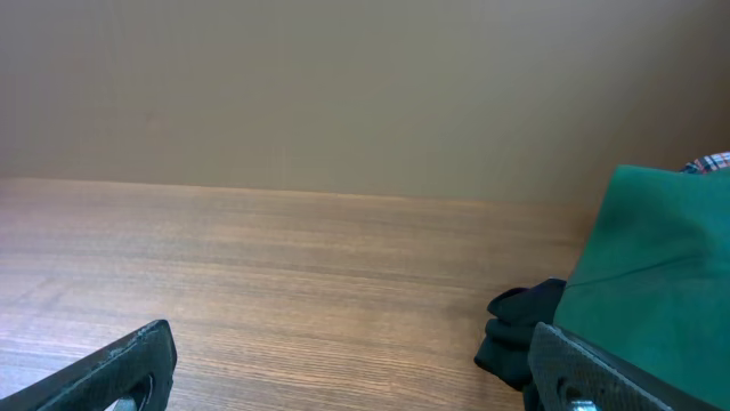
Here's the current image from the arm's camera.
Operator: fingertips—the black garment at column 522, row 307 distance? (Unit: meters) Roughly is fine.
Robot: 0.26
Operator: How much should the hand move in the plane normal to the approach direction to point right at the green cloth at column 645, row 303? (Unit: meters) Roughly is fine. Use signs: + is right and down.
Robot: [0.15, 0.06]
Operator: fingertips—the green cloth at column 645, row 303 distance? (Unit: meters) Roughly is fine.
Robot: 0.19
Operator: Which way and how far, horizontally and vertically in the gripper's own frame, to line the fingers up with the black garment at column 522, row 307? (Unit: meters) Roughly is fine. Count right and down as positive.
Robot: [0.13, 0.13]
